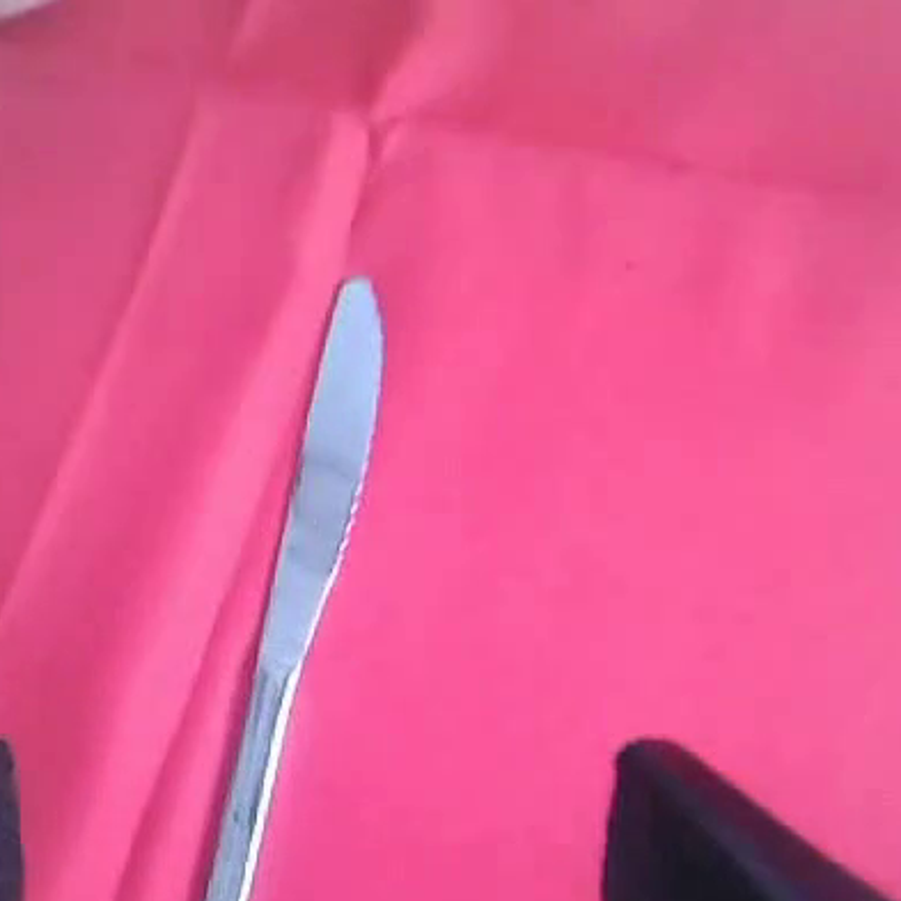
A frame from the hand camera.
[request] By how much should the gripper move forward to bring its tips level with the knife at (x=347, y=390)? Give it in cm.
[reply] Approximately 17.8 cm.
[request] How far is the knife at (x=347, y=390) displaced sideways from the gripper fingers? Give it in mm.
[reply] 10 mm right to line up with the knife at (x=347, y=390).
